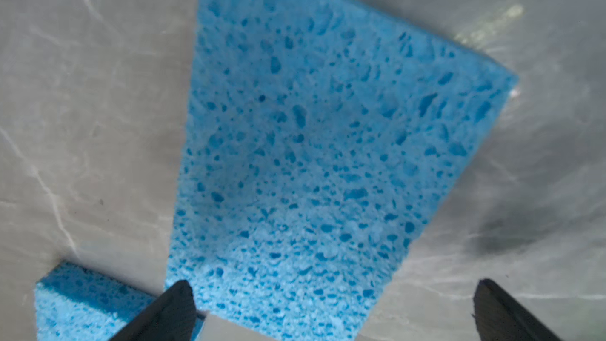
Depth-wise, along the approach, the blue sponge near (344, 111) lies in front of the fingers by 0.8cm.
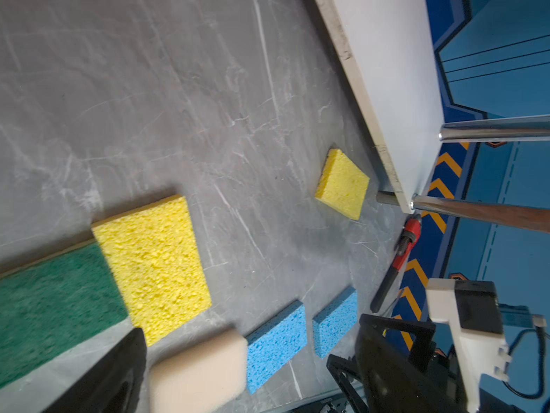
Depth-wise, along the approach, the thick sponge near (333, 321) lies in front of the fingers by 23.3cm.
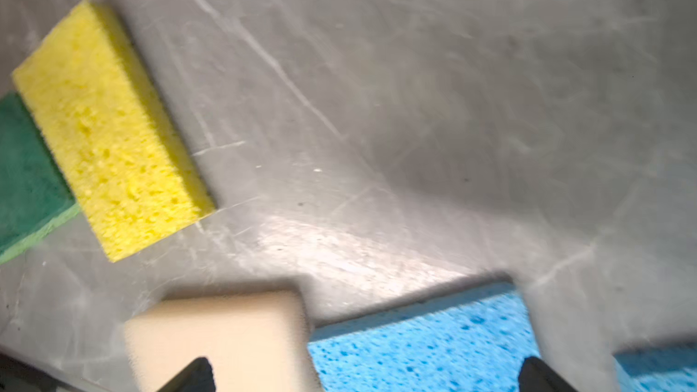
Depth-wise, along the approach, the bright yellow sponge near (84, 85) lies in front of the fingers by 12.0cm.
